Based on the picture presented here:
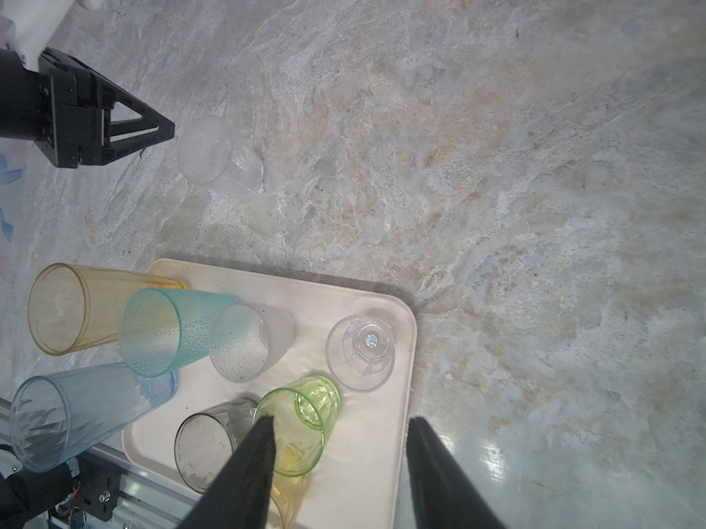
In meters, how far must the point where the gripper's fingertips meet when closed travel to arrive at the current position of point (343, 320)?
0.220

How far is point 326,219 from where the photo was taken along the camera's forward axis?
1.210 feet

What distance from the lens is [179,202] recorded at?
17.07 inches

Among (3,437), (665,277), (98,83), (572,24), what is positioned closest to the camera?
(98,83)

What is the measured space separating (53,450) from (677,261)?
24.24 inches

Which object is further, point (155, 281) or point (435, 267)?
point (155, 281)

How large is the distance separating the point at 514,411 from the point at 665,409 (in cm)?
12.0

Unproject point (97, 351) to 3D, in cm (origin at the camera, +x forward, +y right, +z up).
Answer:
(45.7, -40.4, -12.8)

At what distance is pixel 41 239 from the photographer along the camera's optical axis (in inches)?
20.10

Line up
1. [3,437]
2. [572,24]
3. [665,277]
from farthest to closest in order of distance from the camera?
[3,437] > [572,24] > [665,277]

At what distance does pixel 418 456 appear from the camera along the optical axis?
82 mm

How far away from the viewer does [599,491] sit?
0.279 m

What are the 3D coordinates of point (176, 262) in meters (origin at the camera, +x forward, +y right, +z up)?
(0.415, -0.251, 0.002)

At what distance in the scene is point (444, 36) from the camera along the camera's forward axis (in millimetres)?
345

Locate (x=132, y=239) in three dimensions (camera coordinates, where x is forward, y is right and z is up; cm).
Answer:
(45.3, -34.4, 3.6)

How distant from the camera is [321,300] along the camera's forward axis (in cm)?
36.0

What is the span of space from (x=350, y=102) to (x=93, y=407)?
1.389ft

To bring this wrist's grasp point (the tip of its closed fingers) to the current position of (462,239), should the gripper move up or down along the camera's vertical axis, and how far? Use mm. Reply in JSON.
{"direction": "up", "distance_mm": 76}

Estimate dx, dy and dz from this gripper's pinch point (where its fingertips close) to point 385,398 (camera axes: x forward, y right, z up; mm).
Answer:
(238, 38, -89)

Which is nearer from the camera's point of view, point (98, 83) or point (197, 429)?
point (98, 83)

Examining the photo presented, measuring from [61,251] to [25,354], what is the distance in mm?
185

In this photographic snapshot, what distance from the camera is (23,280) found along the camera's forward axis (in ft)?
1.697

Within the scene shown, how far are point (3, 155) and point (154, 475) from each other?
63.2cm

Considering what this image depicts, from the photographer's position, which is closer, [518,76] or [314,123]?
[518,76]

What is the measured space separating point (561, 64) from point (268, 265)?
1.266ft

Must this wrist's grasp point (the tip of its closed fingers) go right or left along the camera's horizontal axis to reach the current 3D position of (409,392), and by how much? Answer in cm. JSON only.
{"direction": "right", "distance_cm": 6.2}

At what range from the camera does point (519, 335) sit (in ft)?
0.998
